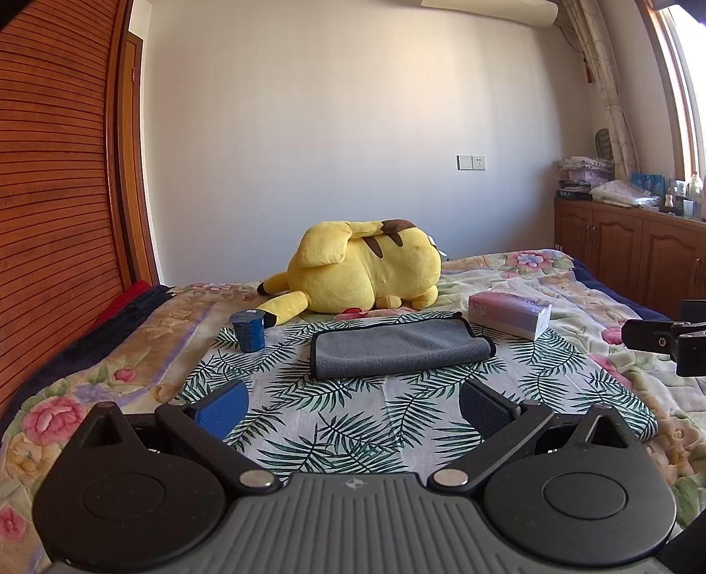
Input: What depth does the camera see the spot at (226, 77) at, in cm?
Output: It's about 142.9 centimeters away.
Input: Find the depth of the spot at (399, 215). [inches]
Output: Its depth is about 69.4 inches.
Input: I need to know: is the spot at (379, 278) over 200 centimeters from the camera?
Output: no
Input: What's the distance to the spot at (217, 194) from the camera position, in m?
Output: Somewhere near 1.668 meters.
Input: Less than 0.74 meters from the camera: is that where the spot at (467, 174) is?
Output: no
